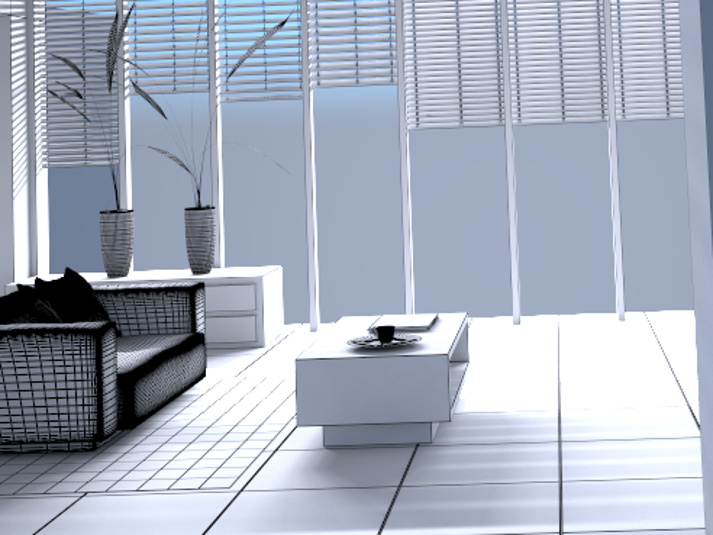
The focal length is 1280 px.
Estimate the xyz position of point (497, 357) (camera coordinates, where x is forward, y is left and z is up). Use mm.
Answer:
(7583, -824, -516)

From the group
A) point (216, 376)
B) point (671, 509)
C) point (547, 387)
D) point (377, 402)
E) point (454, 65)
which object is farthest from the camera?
point (454, 65)

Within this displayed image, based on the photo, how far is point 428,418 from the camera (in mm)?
5547

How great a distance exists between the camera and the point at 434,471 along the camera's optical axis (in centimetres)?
520

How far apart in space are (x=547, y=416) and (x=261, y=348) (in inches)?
111

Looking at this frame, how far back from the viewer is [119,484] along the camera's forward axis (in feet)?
17.5

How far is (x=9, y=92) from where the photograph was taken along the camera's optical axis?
8.85 metres

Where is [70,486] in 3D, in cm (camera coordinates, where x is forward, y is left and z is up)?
(536, 110, -82)

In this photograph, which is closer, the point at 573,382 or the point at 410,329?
the point at 410,329

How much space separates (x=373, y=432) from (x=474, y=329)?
3.05m

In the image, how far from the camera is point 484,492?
487 centimetres

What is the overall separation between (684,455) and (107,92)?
17.7 feet

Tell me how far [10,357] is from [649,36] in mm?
4809

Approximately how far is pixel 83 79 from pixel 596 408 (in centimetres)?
451

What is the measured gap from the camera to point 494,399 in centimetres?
644

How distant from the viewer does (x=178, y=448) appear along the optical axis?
5861mm

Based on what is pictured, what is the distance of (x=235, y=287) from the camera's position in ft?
27.6

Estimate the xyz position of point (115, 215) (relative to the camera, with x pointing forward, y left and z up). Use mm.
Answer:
(8688, 1572, 359)

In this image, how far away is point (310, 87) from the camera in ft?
29.0

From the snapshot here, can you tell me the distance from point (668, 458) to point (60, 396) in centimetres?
256

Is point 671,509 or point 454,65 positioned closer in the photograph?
point 671,509

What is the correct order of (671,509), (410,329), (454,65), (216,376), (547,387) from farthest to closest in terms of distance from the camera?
(454,65) > (216,376) > (547,387) > (410,329) > (671,509)

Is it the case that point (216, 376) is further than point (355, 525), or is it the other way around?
point (216, 376)
